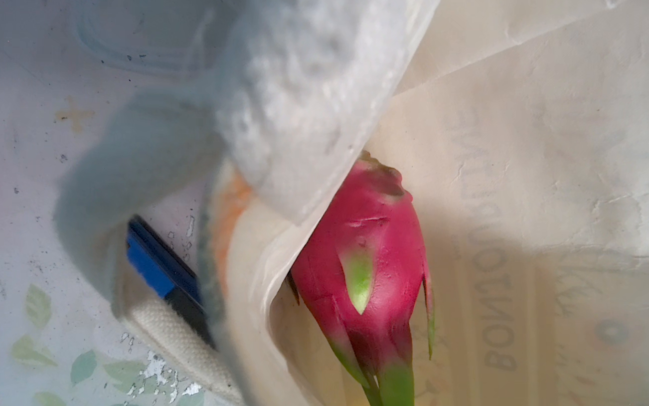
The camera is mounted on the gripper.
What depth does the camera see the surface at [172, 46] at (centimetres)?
27.7
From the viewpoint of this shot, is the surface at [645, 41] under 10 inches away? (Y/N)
Y
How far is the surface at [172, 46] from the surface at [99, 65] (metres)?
0.052
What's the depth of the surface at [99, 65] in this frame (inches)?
10.3
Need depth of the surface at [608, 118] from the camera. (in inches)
7.0
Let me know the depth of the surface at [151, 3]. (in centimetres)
27.3
